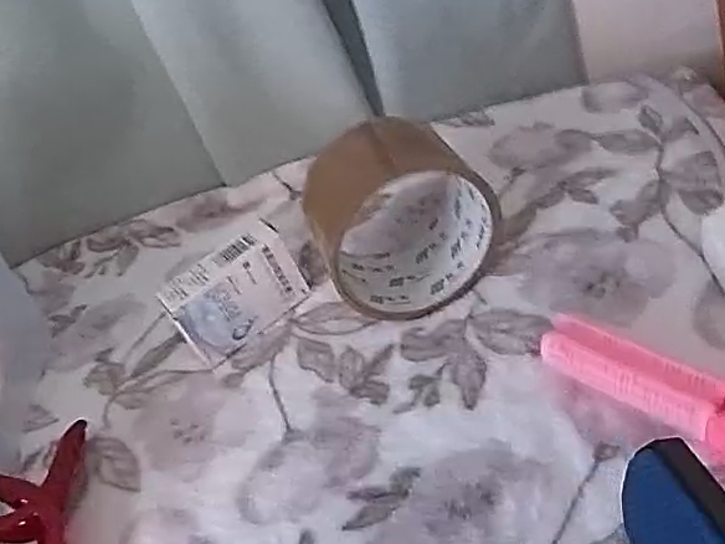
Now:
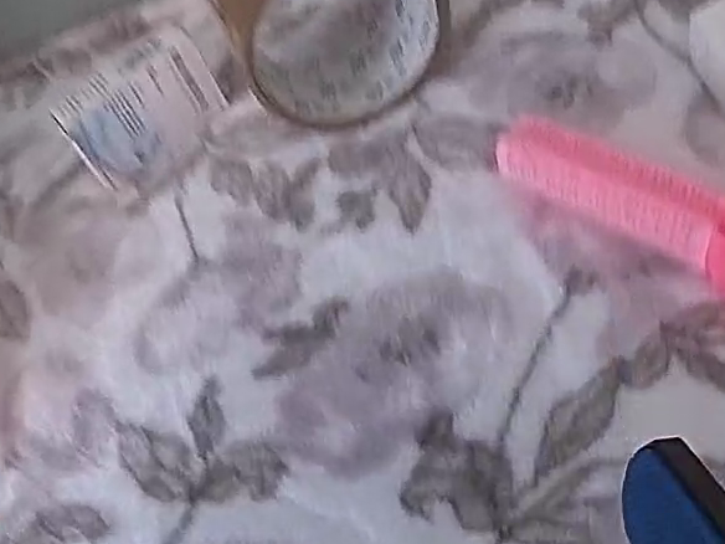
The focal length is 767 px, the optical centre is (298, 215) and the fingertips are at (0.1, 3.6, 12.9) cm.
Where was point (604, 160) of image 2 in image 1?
[626, 353]
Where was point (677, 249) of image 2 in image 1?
[683, 425]
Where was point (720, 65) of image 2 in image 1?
[724, 264]
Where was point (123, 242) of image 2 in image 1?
[221, 411]
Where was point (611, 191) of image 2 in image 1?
[631, 379]
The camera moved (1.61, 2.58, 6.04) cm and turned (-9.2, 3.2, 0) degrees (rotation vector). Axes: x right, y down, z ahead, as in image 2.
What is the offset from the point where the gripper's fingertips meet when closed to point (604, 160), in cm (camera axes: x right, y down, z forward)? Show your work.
Same point in image 1: (626, 353)
Lens distortion: too large to triangulate
Depth ≈ 22.7 cm
Right of the camera ≈ 9.6 cm
Down from the camera ≈ -1.7 cm
From the fingertips = (right, down, depth) − fingertips = (9.6, -1.7, 22.7) − (0.1, 3.6, 12.9) = (9.5, -5.3, 9.8) cm
Would closing now pinch that exact spot? no
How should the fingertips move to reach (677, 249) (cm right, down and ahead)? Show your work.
Same point in image 1: (683, 425)
Lens distortion: too large to triangulate
Depth ≈ 20.7 cm
Right of the camera ≈ 11.2 cm
Down from the camera ≈ 1.0 cm
From the fingertips = (right, down, depth) − fingertips = (11.2, 1.0, 20.7) − (0.1, 3.6, 12.9) = (11.1, -2.6, 7.8) cm
Would closing now pinch that exact spot? no
